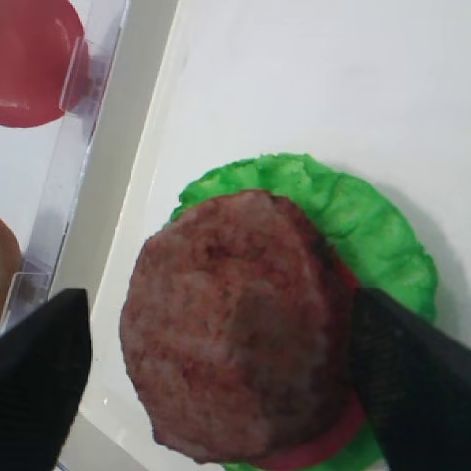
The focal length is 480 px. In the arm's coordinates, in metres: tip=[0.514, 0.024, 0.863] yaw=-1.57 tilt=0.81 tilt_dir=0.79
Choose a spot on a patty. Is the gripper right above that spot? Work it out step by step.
Patty: pixel (229, 335)
Spot straight below the gripper: (279, 314)
Offset right in the picture ≈ -0.019 m
Offset up in the picture ≈ -0.007 m
Picture right, in the arm's axes = (cos(yaw), sin(yaw)) = (cos(-1.57), sin(-1.57)) = (0.001, -1.000)
Picture up, in the arm's axes = (-sin(yaw), cos(yaw)) = (1.000, 0.001)
Move = offset right · picture right + offset up · picture up = -0.019 · (0.001, -1.000) + (-0.007) · (1.000, 0.001) = (-0.007, 0.019) m
Goal = tip + move = (0.514, 0.024) + (-0.007, 0.019) = (0.507, 0.043) m
Length of the move = √((-0.007)² + 0.019²) = 0.02025 m
Lined up (within 0.02 m)? 0.02025 ≥ 0.02, so no
